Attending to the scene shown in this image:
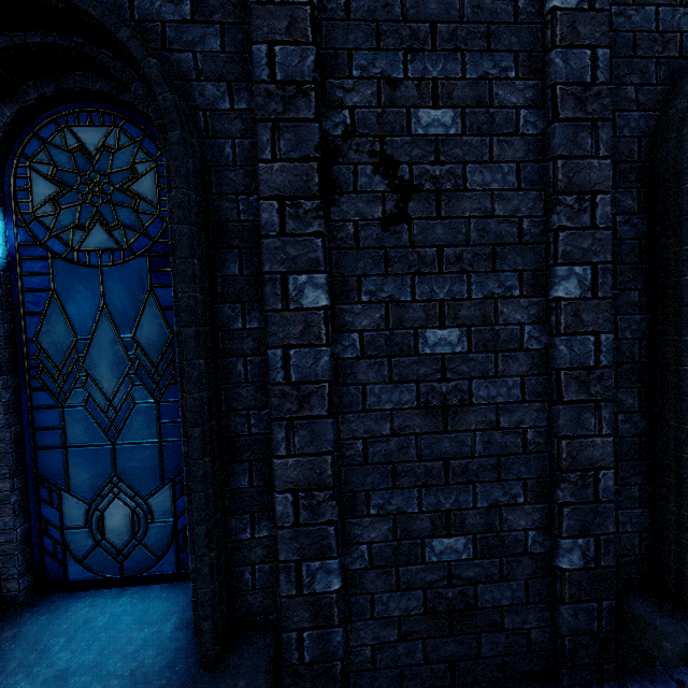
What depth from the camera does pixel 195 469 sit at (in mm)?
2059

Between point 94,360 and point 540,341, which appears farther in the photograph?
point 94,360

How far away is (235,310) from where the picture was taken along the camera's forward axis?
2.31 meters

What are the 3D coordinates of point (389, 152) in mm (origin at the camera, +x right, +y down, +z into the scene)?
(311, -1305, 2340)

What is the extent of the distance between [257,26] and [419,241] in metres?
1.70

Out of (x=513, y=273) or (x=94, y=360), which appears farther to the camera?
(x=94, y=360)

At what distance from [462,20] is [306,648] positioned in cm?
442

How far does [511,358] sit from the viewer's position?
2.46 metres

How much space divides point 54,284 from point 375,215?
2.46 metres

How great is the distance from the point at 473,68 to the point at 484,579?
361cm

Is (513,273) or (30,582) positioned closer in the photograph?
(513,273)

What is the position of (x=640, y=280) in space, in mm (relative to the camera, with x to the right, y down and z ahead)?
(2151, -464, 2498)

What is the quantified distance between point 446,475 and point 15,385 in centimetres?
328

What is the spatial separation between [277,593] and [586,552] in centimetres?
223

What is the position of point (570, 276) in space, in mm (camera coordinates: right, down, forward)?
(1574, -467, 2393)

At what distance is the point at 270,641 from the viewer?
7.49 ft

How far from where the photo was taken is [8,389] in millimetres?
2535

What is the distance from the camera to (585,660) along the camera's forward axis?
2.51 m

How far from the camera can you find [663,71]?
245 cm

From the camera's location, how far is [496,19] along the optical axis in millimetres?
2354

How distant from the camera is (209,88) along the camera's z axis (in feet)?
7.36
